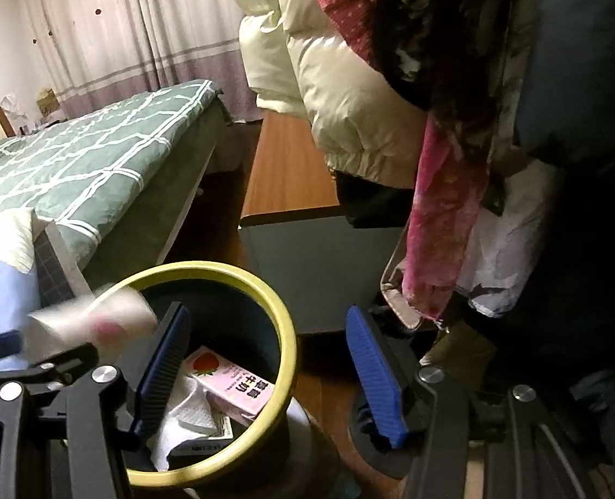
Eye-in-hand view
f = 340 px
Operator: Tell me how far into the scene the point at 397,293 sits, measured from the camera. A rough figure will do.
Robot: The point at 397,293 sits about 0.33 m away.
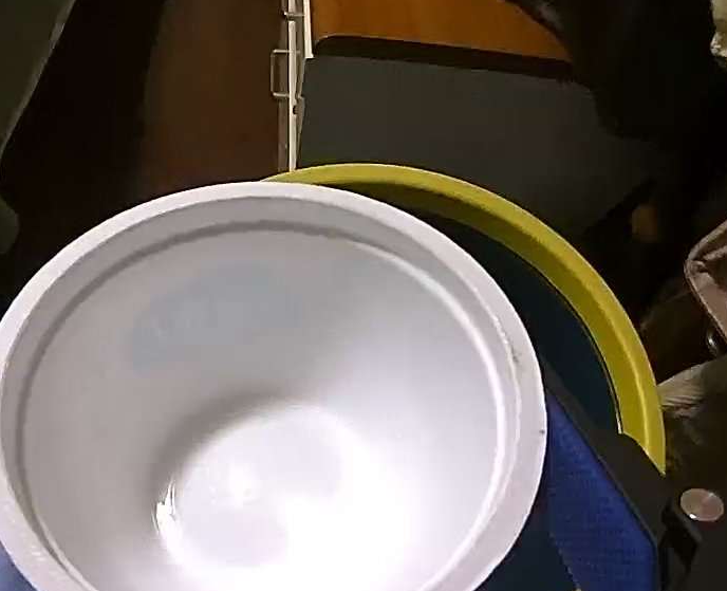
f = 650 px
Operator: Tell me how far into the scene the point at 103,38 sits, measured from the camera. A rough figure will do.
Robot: The point at 103,38 sits about 1.43 m away.
